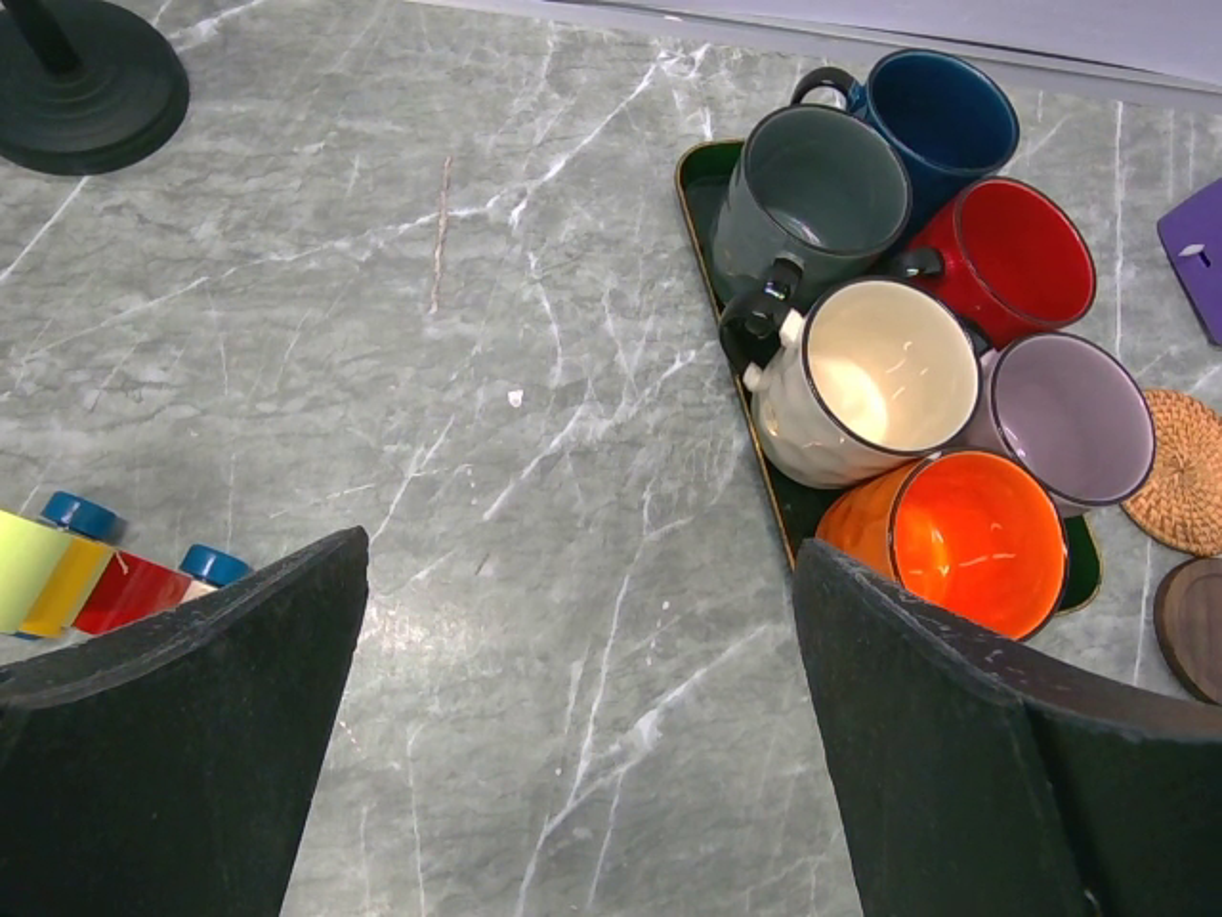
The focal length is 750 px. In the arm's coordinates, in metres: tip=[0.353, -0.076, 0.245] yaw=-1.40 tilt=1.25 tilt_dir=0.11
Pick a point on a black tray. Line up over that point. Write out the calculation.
Black tray: at (701, 176)
Going straight down, the gripper lands at: (505, 666)
Offset right in the picture ≈ 0.099 m
Offset up in the picture ≈ 0.294 m
Picture right, in the arm's axes = (cos(yaw), sin(yaw)) = (cos(-1.40), sin(-1.40)) = (0.170, -0.985)
Picture up, in the arm's axes = (-sin(yaw), cos(yaw)) = (0.985, 0.170)
Move = offset right × picture right + offset up × picture up = 0.099 × (0.170, -0.985) + 0.294 × (0.985, 0.170) = (0.306, -0.048) m
Target = tip + move = (0.353, -0.076) + (0.306, -0.048) = (0.659, -0.124) m
Length of the move = √(0.306² + (-0.048)²) = 0.310 m
Lined up to begin with (within 0.02 m)? 0.310 ≥ 0.02, so no
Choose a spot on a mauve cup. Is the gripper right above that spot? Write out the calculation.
Mauve cup: at (1062, 409)
Going straight down, the gripper lands at: (505, 666)
Offset right in the picture ≈ 0.283 m
Offset up in the picture ≈ 0.136 m
Picture right, in the arm's axes = (cos(yaw), sin(yaw)) = (cos(-1.40), sin(-1.40)) = (0.170, -0.985)
Picture up, in the arm's axes = (-sin(yaw), cos(yaw)) = (0.985, 0.170)
Move = offset right × picture right + offset up × picture up = 0.283 × (0.170, -0.985) + 0.136 × (0.985, 0.170) = (0.182, -0.256) m
Target = tip + move = (0.353, -0.076) + (0.182, -0.256) = (0.535, -0.332) m
Length of the move = √(0.182² + (-0.256)²) = 0.314 m
Lined up (within 0.02 m)? 0.314 ≥ 0.02, so no
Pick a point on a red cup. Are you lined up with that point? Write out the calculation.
Red cup: at (1003, 256)
Going straight down, the gripper lands at: (505, 666)
Offset right in the picture ≈ 0.259 m
Offset up in the picture ≈ 0.224 m
Picture right, in the arm's axes = (cos(yaw), sin(yaw)) = (cos(-1.40), sin(-1.40)) = (0.170, -0.985)
Picture up, in the arm's axes = (-sin(yaw), cos(yaw)) = (0.985, 0.170)
Move = offset right × picture right + offset up × picture up = 0.259 × (0.170, -0.985) + 0.224 × (0.985, 0.170) = (0.265, -0.217) m
Target = tip + move = (0.353, -0.076) + (0.265, -0.217) = (0.618, -0.293) m
Length of the move = √(0.265² + (-0.217)²) = 0.343 m
Lined up (within 0.02 m)? 0.343 ≥ 0.02, so no
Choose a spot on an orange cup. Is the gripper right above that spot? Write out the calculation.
Orange cup: at (961, 526)
Going straight down, the gripper lands at: (505, 666)
Offset right in the picture ≈ 0.225 m
Offset up in the picture ≈ 0.073 m
Picture right, in the arm's axes = (cos(yaw), sin(yaw)) = (cos(-1.40), sin(-1.40)) = (0.170, -0.985)
Picture up, in the arm's axes = (-sin(yaw), cos(yaw)) = (0.985, 0.170)
Move = offset right × picture right + offset up × picture up = 0.225 × (0.170, -0.985) + 0.073 × (0.985, 0.170) = (0.110, -0.209) m
Target = tip + move = (0.353, -0.076) + (0.110, -0.209) = (0.463, -0.285) m
Length of the move = √(0.110² + (-0.209)²) = 0.236 m
Lined up (within 0.02 m)? 0.236 ≥ 0.02, so no
